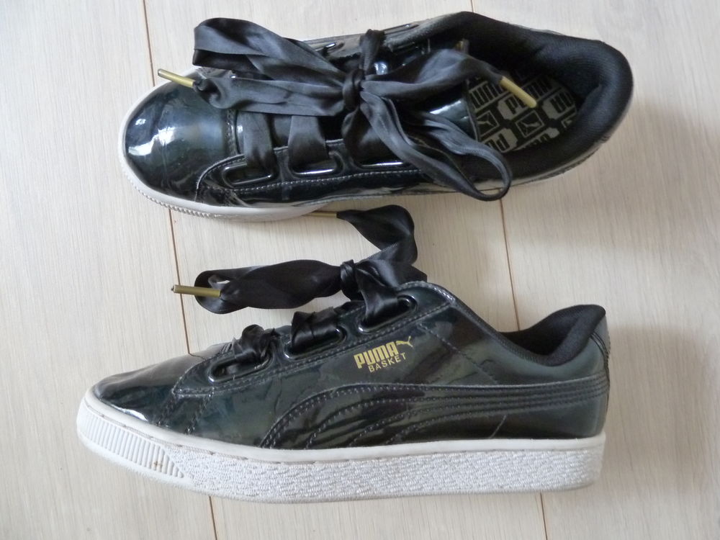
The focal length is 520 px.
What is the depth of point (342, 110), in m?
0.211
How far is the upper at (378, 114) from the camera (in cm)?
26.1
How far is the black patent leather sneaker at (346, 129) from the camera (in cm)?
26.1
